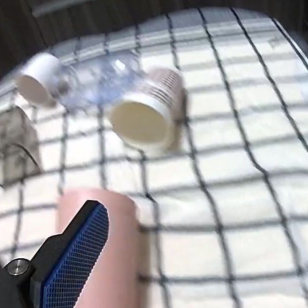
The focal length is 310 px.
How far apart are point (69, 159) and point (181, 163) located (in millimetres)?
147

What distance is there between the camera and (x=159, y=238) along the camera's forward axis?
0.284 m

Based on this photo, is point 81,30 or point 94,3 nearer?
point 94,3

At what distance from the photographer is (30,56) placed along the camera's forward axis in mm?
1159

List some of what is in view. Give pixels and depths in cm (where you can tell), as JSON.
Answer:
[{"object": "white cup", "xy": [38, 80], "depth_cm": 42.5}, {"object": "clear crumpled plastic wrap", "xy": [101, 82]}, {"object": "cream striped cup", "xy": [149, 114], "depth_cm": 31.8}, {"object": "pink cup", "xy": [106, 257]}]

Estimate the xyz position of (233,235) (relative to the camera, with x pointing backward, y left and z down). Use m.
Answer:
(-0.266, -0.069, 0.075)

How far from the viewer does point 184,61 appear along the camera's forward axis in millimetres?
447

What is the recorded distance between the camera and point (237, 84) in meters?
0.387

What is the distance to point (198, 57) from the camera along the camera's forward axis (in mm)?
445

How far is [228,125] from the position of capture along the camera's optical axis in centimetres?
34.8

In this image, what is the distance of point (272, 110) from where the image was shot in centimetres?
34.3

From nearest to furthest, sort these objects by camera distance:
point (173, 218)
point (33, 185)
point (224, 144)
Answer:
point (173, 218) → point (224, 144) → point (33, 185)

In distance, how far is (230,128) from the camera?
0.345 m

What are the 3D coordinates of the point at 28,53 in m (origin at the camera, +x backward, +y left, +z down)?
(-1.147, 0.535, -0.389)

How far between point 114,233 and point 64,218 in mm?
45

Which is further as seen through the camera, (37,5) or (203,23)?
(37,5)

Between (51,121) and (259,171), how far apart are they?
1.000 ft

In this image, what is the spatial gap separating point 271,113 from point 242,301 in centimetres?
21.7
